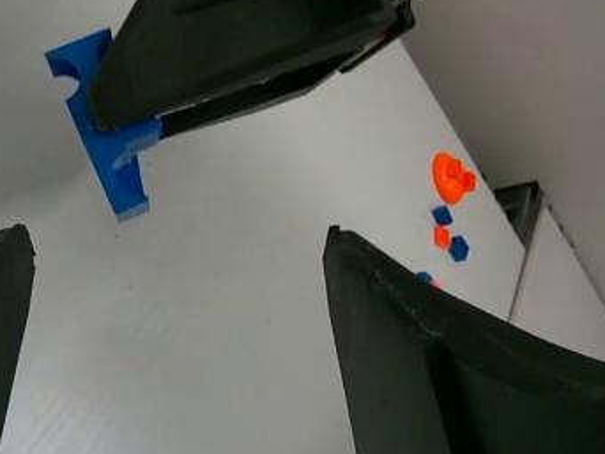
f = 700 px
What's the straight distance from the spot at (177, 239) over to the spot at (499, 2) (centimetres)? around 41.8 cm
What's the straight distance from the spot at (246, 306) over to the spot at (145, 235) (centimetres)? around 8.1 cm
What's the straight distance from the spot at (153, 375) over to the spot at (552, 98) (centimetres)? around 50.3 cm
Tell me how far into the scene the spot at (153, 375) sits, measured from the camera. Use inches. around 13.8 in
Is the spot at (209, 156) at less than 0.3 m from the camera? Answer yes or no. no
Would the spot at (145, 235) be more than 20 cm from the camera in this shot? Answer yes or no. yes
